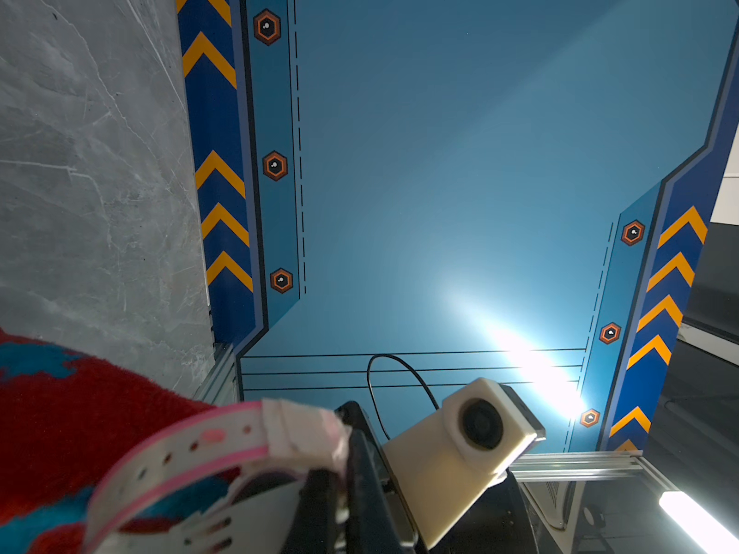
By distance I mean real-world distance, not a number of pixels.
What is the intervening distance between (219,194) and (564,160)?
0.618 metres

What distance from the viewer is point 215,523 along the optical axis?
76 mm

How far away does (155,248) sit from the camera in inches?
13.37

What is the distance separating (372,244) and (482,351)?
1.040 ft

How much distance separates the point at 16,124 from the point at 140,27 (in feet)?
0.669

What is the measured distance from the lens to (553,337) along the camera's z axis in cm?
67.9

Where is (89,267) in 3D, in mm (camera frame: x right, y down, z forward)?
(-235, -8, 241)

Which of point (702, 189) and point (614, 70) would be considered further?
point (702, 189)

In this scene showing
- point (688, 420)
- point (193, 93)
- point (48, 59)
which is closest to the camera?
point (48, 59)

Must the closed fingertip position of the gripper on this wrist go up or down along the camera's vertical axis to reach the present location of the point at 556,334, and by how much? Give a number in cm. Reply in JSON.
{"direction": "down", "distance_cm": 6.1}

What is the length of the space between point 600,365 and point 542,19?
0.632 meters

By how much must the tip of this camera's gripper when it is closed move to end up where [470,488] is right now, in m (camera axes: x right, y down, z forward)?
(0.058, 0.050, 0.066)

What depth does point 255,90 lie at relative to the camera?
0.497 m

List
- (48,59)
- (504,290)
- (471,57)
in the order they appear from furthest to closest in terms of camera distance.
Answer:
(504,290) > (471,57) > (48,59)

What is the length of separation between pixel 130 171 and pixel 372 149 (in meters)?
0.365

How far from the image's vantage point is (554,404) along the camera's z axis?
2.375 ft

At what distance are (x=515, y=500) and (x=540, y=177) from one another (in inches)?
20.58

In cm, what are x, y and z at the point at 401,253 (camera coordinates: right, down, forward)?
(5.7, -4.2, 59.8)

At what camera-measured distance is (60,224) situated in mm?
213

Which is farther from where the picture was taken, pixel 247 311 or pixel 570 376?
pixel 570 376

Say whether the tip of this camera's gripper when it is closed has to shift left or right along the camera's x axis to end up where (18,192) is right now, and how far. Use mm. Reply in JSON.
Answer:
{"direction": "left", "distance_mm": 220}

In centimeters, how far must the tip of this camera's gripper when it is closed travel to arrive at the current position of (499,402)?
9.6

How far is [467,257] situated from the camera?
24.14 inches

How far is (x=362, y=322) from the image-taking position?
62.9cm

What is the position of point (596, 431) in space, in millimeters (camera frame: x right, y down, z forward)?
(508, 326, 755)

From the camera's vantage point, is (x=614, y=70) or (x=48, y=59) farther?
(x=614, y=70)

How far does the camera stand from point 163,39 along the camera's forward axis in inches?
13.87
